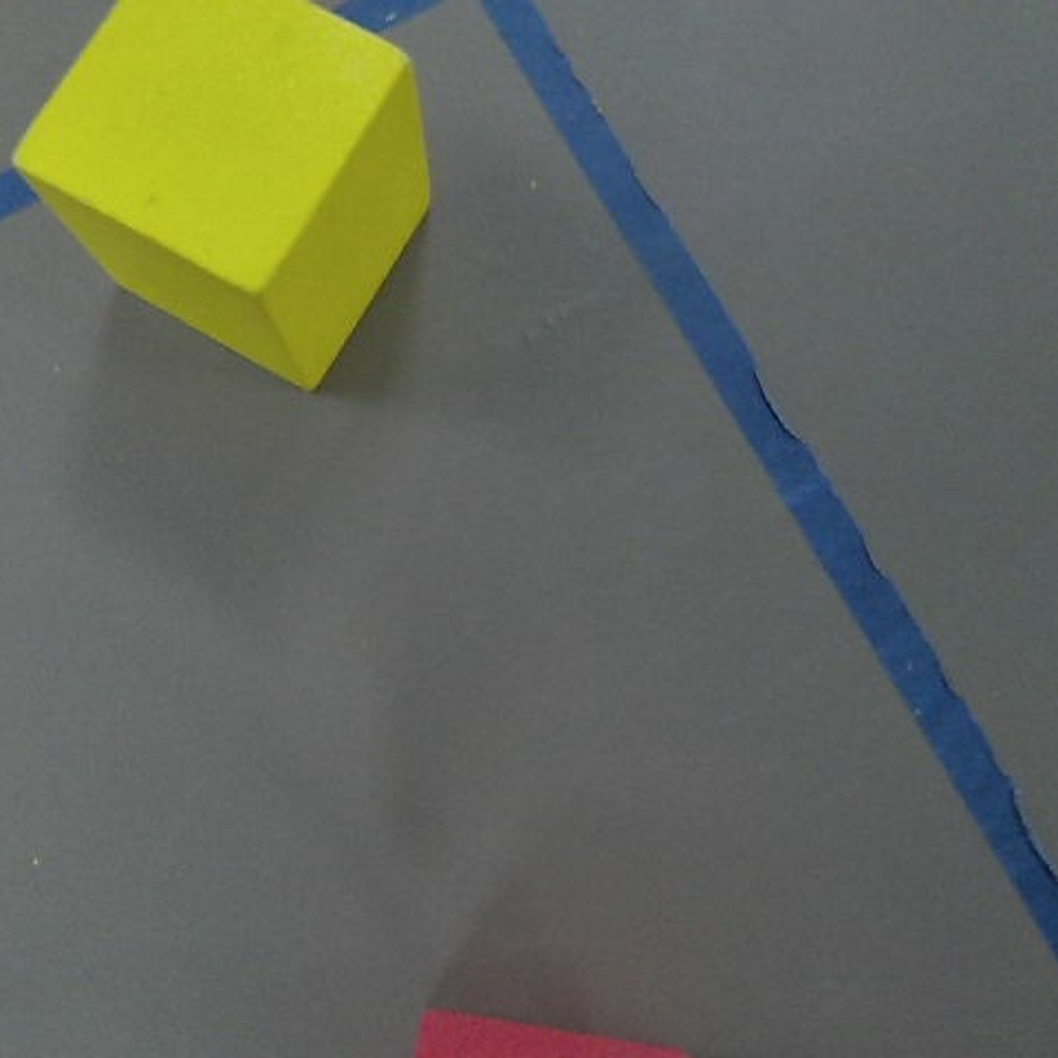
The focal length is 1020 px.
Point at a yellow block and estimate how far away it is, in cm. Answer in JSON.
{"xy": [225, 148], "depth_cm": 16.8}
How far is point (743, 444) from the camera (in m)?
0.208
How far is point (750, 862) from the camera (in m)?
0.195
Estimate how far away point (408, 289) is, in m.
0.216
